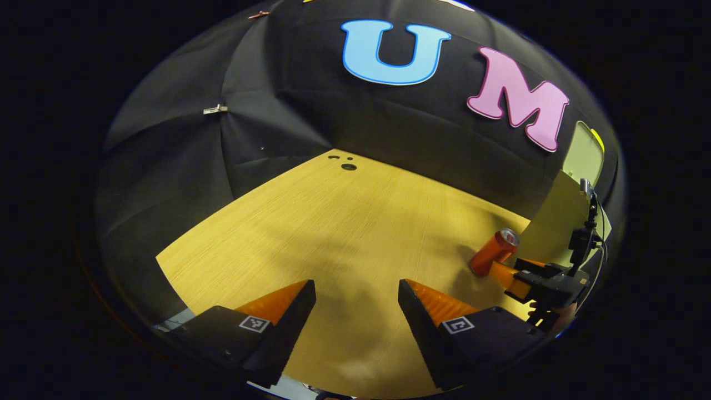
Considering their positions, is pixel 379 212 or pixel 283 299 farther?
pixel 379 212

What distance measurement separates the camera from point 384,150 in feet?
1.980

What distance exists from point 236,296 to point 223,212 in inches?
9.43

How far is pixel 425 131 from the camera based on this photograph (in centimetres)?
48.7

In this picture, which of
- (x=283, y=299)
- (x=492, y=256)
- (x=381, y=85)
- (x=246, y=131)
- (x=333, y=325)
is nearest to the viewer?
(x=283, y=299)

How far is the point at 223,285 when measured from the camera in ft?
0.644

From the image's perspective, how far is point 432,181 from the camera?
0.622 metres

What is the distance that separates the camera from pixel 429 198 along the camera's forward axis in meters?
0.517

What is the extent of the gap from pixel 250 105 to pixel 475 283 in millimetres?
942

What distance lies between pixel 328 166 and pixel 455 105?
18.80 inches

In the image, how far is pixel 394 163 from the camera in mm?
628

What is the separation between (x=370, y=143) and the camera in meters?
0.603

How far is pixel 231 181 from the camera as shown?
0.624 meters

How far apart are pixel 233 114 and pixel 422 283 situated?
33.21 inches

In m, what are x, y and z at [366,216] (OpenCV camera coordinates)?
(0.026, 0.032, 0.408)

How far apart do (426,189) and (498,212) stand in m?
0.320

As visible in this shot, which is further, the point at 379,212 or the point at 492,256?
the point at 379,212

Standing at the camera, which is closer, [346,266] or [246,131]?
[346,266]

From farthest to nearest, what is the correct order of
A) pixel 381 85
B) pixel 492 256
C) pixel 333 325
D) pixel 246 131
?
pixel 246 131 > pixel 381 85 > pixel 492 256 > pixel 333 325

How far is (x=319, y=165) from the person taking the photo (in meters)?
0.599

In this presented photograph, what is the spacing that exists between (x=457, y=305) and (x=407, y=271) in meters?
0.217

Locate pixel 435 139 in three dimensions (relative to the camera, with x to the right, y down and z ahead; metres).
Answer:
(0.253, -0.234, 0.491)

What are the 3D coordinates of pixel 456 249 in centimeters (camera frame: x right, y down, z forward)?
(23.5, 11.9, 35.3)
